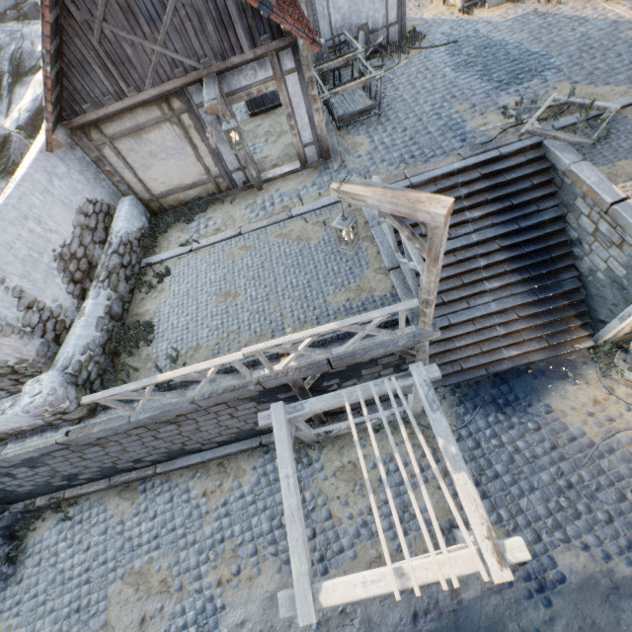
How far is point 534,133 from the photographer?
776 centimetres

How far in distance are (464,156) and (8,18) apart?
22.2 meters

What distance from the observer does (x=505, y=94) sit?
351 inches

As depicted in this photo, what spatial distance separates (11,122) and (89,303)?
11.2m

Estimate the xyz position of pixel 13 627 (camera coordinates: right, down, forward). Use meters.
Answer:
(-7.72, 7.95, 8.06)

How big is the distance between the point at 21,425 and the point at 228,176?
7.56 metres

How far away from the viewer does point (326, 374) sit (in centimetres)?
691

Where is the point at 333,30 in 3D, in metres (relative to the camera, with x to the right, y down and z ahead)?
(0.60, -9.96, 11.01)

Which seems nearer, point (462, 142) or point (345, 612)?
point (345, 612)

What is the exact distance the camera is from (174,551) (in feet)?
26.5

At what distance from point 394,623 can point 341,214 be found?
8.14 metres

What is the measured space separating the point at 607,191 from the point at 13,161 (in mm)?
15630

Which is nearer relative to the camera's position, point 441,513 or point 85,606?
point 441,513

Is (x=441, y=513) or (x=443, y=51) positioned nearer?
(x=441, y=513)

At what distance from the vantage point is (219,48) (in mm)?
6430

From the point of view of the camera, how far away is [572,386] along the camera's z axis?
25.9ft

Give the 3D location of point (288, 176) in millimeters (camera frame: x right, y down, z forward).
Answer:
(-800, -4118, 9312)

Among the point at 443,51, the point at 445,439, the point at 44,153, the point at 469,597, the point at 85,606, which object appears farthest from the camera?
the point at 443,51

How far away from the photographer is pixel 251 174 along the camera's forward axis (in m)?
8.79

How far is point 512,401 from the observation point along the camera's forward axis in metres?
8.04

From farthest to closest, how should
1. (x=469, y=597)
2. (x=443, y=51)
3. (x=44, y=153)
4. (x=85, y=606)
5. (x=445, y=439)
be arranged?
(x=443, y=51) > (x=85, y=606) > (x=44, y=153) > (x=469, y=597) > (x=445, y=439)

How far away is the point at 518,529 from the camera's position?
6801 millimetres

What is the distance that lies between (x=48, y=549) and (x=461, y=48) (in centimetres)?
1989
